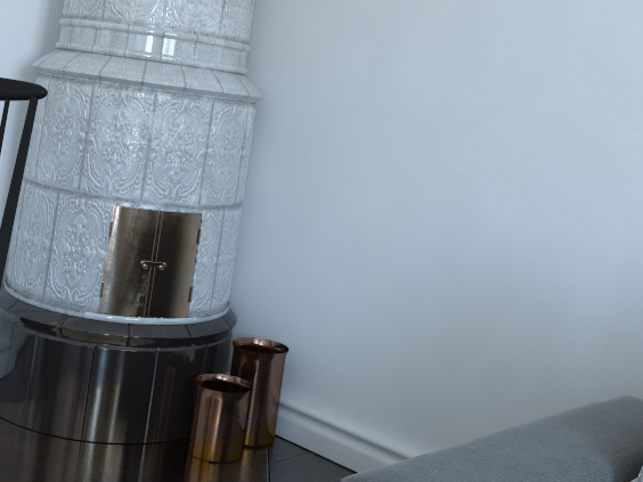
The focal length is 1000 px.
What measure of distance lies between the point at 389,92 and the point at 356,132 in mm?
170

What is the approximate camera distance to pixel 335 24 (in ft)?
10.2

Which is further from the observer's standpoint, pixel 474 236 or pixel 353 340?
pixel 353 340

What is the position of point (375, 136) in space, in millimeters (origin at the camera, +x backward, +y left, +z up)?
(-3011, -163, 312)

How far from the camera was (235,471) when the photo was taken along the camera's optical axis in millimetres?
2923

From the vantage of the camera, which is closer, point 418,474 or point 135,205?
point 418,474

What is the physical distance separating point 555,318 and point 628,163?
44 centimetres

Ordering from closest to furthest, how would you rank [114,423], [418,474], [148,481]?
[418,474]
[148,481]
[114,423]

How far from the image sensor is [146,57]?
2.87 meters

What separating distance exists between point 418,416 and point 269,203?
82 cm

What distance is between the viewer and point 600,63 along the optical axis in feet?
8.34

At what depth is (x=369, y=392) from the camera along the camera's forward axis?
3.05m

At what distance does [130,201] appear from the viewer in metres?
2.89

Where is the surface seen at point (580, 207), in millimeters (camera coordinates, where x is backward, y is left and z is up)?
(-2595, -656, 87)

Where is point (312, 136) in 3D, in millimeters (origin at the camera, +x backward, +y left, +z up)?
(-3171, 26, 329)

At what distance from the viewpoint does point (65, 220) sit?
2.92m

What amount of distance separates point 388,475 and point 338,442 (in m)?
1.47

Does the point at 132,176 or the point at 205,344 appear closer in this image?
the point at 132,176

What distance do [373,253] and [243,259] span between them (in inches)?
21.3

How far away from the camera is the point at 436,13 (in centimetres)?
286

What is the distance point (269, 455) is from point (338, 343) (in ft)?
1.22

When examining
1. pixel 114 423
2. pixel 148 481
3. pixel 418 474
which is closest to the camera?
pixel 418 474

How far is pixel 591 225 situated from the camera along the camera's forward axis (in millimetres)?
2581
